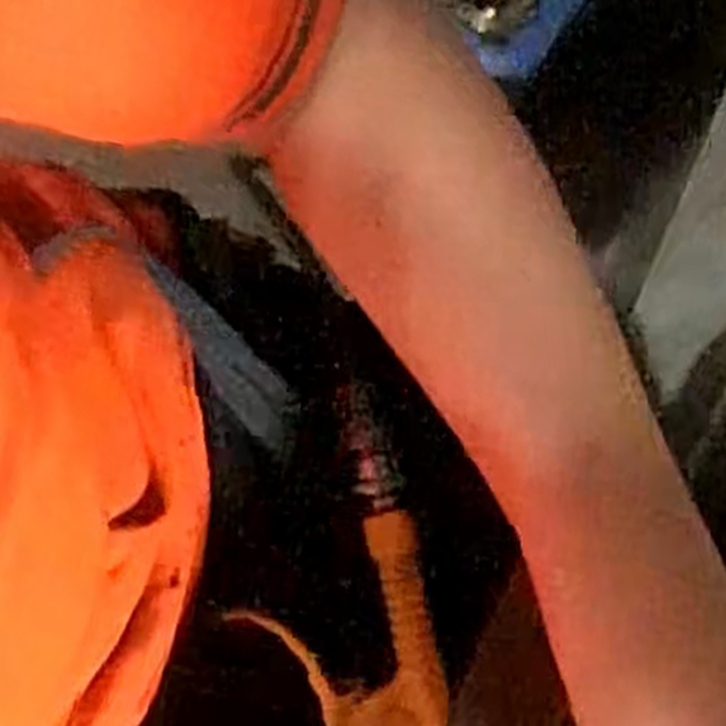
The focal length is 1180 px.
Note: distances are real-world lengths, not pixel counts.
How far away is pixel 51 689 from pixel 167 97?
242 mm

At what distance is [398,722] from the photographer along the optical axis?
1.721 feet

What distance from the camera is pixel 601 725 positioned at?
315 mm

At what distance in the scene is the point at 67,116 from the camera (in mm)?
286

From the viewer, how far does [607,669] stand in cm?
31.6

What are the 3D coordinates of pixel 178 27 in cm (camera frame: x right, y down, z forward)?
(-4.3, -7.9, 27.2)

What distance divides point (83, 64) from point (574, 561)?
0.180m

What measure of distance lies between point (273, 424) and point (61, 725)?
0.479ft

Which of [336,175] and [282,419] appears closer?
[336,175]

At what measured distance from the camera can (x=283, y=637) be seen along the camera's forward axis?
1.809 ft

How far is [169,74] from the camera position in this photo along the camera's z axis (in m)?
0.280

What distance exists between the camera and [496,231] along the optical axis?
308 millimetres

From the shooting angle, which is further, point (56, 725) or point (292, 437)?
point (292, 437)

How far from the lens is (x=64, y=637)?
17.09 inches

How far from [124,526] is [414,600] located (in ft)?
0.444

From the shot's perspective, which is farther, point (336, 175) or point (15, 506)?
point (15, 506)

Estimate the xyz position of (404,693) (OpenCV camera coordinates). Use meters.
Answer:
(0.019, 0.142, 0.526)

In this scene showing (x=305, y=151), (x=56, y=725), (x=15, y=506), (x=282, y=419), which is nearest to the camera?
(x=305, y=151)

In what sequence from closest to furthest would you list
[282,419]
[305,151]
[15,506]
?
[305,151] → [15,506] → [282,419]

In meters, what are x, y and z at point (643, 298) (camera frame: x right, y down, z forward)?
(0.109, -0.025, 0.449)

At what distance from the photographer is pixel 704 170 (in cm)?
45.6

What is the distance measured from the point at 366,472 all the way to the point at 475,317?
232 millimetres
